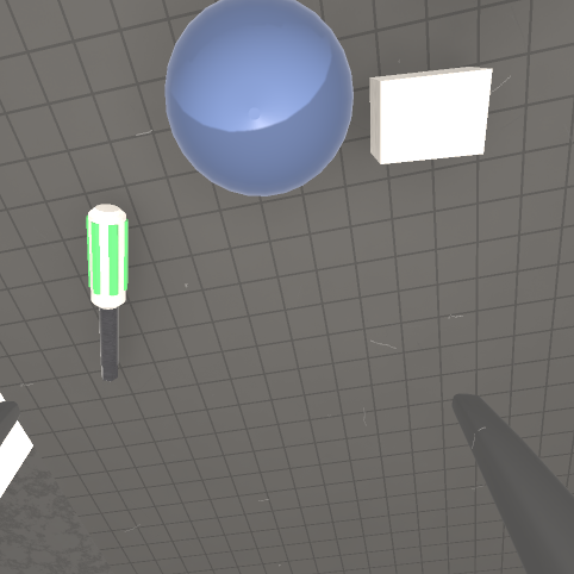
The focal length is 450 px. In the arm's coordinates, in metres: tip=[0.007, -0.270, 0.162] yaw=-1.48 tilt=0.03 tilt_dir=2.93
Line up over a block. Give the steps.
Block: at (429, 114)
Going straight down, the gripper lands at: (264, 195)
Offset right in the picture ≈ 0.066 m
Offset up in the picture ≈ 0.037 m
Picture right, in the arm's axes = (cos(yaw), sin(yaw)) = (cos(-1.48), sin(-1.48)) = (0.091, -0.996)
Picture up, in the arm's axes = (-sin(yaw), cos(yaw)) = (0.996, 0.091)
Move = offset right × picture right + offset up × picture up = 0.066 × (0.091, -0.996) + 0.037 × (0.996, 0.091) = (0.043, -0.062) m
New position = tip + move = (0.007, -0.270) + (0.043, -0.062) = (0.050, -0.332) m
Distance to move = √(0.043² + (-0.062)²) = 0.075 m
Already lined up (within 0.02 m)? 0.075 ≥ 0.02, so no
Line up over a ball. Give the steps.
Ball: at (259, 93)
Going straight down, the gripper lands at: (264, 195)
Offset right in the picture ≈ 0.002 m
Offset up in the picture ≈ 0.049 m
Picture right, in the arm's axes = (cos(yaw), sin(yaw)) = (cos(-1.48), sin(-1.48)) = (0.091, -0.996)
Picture up, in the arm's axes = (-sin(yaw), cos(yaw)) = (0.996, 0.091)
Move = offset right × picture right + offset up × picture up = 0.002 × (0.091, -0.996) + 0.049 × (0.996, 0.091) = (0.049, 0.002) m
New position = tip + move = (0.007, -0.270) + (0.049, 0.002) = (0.056, -0.268) m
Distance to move = √(0.049² + 0.002²) = 0.049 m
Already lined up (within 0.02 m)? 0.049 ≥ 0.02, so no
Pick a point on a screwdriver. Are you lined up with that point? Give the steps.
Screwdriver: at (107, 276)
Going straight down, the gripper lands at: (264, 195)
Offset right in the picture ≈ -0.075 m
Offset up in the picture ≈ -0.033 m
Picture right, in the arm's axes = (cos(yaw), sin(yaw)) = (cos(-1.48), sin(-1.48)) = (0.091, -0.996)
Picture up, in the arm's axes = (-sin(yaw), cos(yaw)) = (0.996, 0.091)
Move = offset right × picture right + offset up × picture up = -0.075 × (0.091, -0.996) + (-0.033) × (0.996, 0.091) = (-0.040, 0.072) m
New position = tip + move = (0.007, -0.270) + (-0.040, 0.072) = (-0.033, -0.198) m
Distance to move = √((-0.040)² + 0.072²) = 0.082 m
Lined up (within 0.02 m)? 0.082 ≥ 0.02, so no
